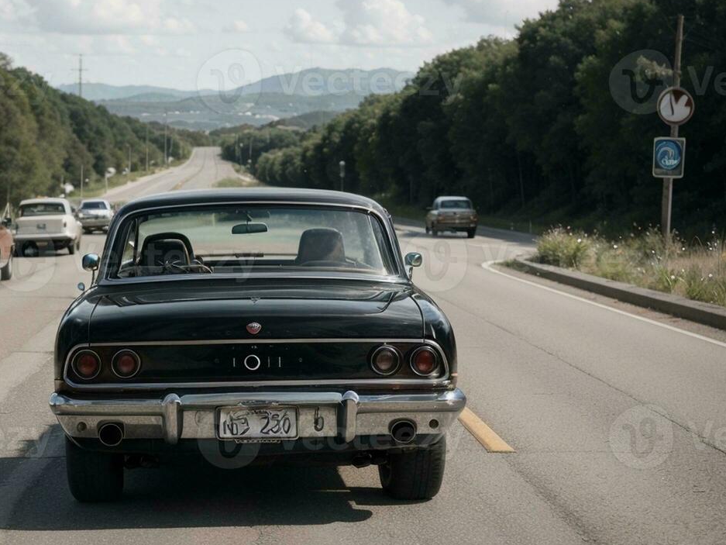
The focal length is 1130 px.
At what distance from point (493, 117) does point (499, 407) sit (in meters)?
71.1

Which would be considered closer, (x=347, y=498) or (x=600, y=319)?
(x=347, y=498)

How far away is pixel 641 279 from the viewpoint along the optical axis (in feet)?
67.8

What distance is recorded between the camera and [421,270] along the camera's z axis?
81.4 ft

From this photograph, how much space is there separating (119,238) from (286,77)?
167ft

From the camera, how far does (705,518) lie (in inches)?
233

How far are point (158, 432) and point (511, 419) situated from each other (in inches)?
152

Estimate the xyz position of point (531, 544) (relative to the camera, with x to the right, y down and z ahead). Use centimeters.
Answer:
(78, 127, 533)

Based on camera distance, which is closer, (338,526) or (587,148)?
(338,526)

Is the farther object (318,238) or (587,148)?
(587,148)

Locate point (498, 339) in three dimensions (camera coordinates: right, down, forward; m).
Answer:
(1.58, 0.78, 13.36)

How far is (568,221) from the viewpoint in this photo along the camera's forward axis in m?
61.3

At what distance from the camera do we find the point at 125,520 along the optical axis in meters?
5.62

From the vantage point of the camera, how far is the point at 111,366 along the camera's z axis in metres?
5.40

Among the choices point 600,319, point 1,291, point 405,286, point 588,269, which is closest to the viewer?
point 405,286

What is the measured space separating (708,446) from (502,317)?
820cm

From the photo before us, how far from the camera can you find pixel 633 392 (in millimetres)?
9794

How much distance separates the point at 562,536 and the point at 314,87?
44.2 meters

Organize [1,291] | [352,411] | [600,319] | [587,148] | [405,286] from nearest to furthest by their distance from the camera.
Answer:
[352,411], [405,286], [600,319], [1,291], [587,148]

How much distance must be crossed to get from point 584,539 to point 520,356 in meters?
6.54

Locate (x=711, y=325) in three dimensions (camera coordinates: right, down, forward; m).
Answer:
(4.59, 0.70, 15.33)

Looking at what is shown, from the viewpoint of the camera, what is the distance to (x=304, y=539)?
5.36 metres

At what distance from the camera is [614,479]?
6702 mm
